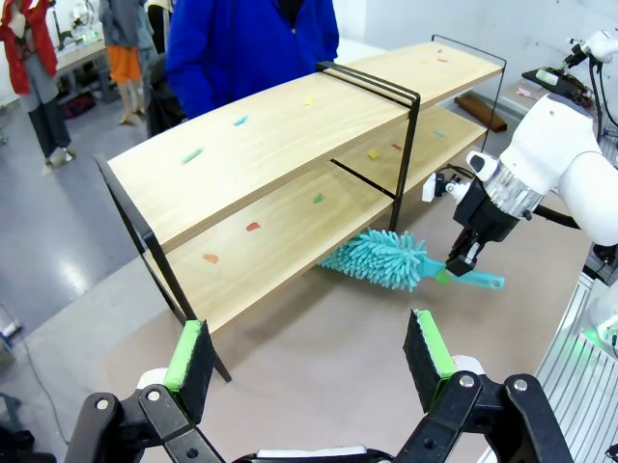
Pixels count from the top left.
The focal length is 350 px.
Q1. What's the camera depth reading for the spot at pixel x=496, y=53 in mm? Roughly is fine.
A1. The spot at pixel x=496, y=53 has a depth from the camera of 2683 millimeters.

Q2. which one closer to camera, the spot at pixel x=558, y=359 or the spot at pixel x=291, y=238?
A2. Of the two, the spot at pixel x=558, y=359 and the spot at pixel x=291, y=238, the one nearest the camera is the spot at pixel x=291, y=238.

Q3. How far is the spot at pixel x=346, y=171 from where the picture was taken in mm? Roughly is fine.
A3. The distance from the camera to the spot at pixel x=346, y=171 comes out to 674 millimeters.

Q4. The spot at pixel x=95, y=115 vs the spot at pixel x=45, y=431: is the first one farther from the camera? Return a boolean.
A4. true

